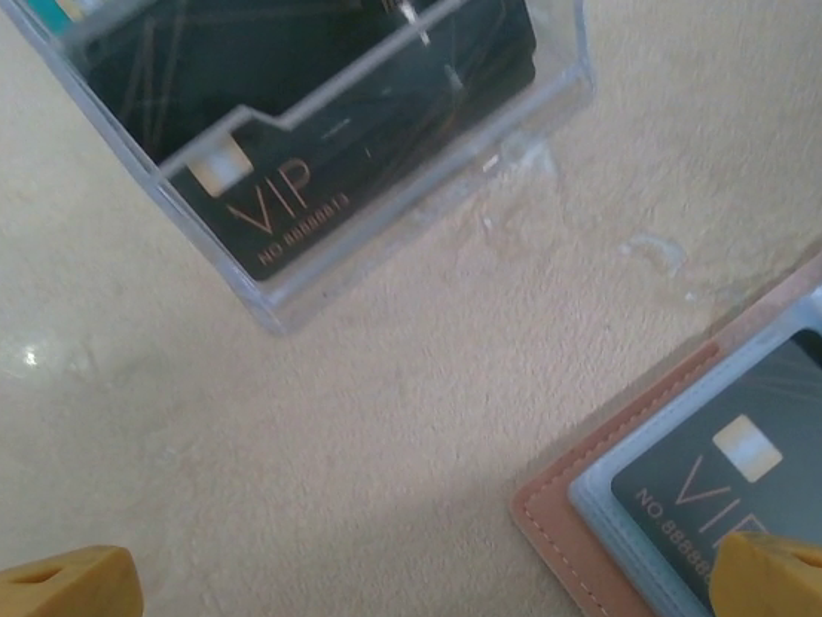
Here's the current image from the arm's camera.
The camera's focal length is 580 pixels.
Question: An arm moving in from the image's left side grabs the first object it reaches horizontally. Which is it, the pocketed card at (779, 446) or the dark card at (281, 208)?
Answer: the dark card

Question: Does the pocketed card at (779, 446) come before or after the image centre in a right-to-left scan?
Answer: before

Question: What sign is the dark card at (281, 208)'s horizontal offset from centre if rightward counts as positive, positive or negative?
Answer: negative

